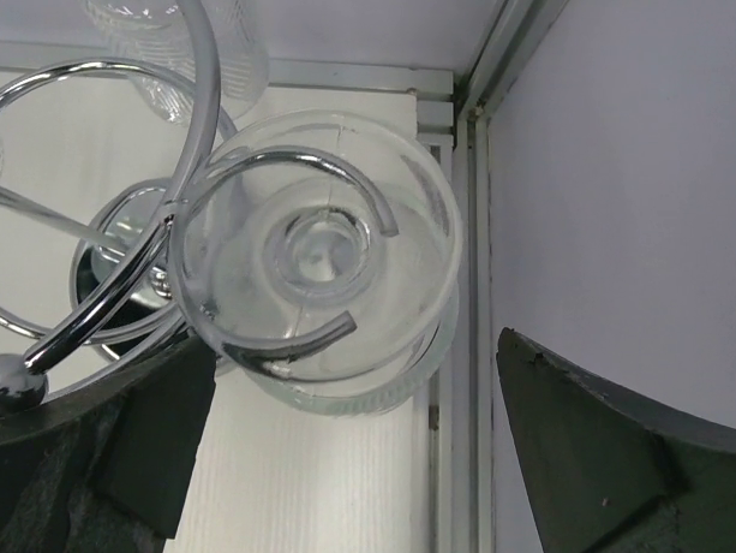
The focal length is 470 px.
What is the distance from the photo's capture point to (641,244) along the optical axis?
0.208m

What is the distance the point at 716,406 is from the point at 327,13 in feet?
1.094

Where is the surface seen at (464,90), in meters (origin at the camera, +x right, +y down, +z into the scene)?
(0.082, -0.157, 0.398)

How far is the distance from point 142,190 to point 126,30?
0.186 metres

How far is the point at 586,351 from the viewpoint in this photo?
0.816 ft

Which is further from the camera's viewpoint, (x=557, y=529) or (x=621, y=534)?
(x=557, y=529)

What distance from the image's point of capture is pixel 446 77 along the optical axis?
0.396 metres

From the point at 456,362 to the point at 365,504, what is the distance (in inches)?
4.74

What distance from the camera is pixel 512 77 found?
363 mm

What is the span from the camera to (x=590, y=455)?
3.53 inches

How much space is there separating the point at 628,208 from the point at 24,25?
0.442m

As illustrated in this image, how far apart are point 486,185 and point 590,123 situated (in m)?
0.152

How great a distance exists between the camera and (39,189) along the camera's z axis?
1.136 feet

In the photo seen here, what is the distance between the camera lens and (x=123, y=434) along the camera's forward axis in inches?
3.57

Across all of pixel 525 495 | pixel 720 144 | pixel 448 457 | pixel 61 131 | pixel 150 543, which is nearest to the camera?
pixel 150 543

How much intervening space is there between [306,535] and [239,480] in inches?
2.34

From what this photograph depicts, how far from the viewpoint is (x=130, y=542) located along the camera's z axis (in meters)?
0.094

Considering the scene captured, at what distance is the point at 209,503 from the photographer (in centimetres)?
31.7

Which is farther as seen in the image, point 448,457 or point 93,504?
point 448,457

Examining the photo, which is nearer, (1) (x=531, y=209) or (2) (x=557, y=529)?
(2) (x=557, y=529)

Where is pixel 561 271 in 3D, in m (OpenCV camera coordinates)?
(0.117, -0.003, 0.282)

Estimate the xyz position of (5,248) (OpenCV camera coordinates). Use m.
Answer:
(-0.262, -0.020, 0.337)

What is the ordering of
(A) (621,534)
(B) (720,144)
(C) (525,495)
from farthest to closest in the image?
(C) (525,495) → (B) (720,144) → (A) (621,534)
